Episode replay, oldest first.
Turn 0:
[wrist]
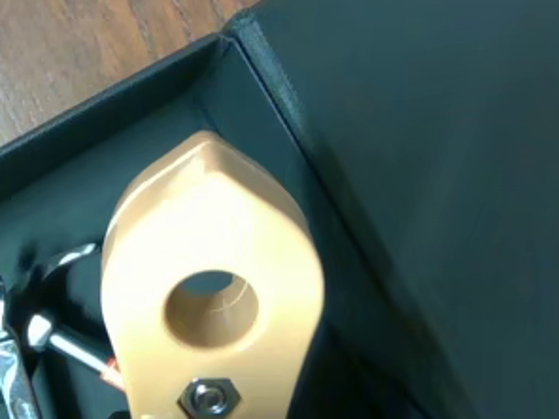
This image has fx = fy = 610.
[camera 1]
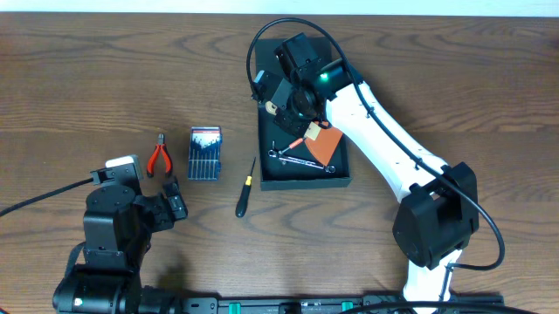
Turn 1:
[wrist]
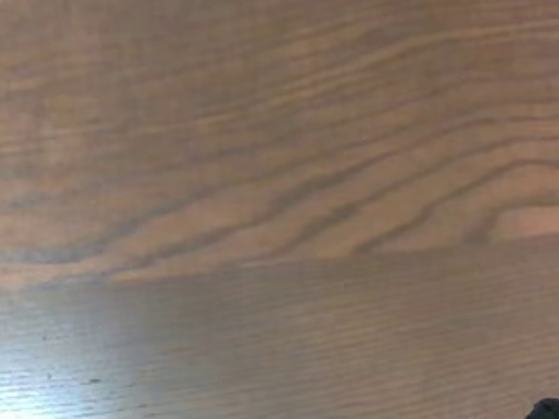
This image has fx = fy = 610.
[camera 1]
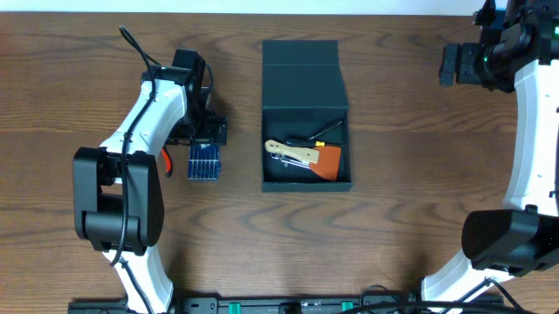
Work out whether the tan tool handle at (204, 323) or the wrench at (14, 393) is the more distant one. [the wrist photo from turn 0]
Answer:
wrench
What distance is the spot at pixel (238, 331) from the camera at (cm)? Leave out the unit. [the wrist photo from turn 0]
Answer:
7.3
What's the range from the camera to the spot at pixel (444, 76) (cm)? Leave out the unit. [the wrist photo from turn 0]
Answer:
18.8
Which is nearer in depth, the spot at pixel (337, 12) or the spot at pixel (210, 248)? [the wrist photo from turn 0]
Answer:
spot at pixel (210, 248)
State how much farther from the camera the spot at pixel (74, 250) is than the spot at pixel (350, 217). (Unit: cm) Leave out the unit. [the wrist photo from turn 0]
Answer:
4.8
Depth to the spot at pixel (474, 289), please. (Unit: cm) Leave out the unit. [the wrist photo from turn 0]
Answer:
18.4
